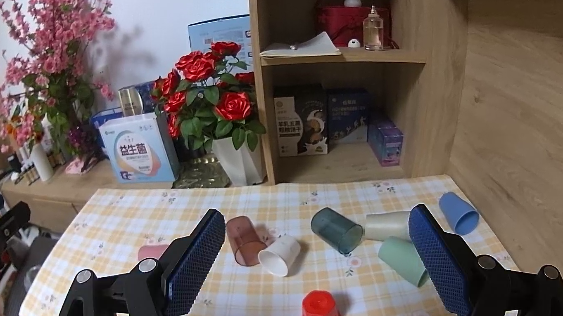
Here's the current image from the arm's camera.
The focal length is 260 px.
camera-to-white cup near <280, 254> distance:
0.43 m
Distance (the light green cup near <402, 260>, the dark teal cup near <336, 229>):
0.14 m
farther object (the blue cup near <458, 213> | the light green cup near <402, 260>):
the blue cup
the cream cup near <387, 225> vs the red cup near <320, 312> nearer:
the red cup
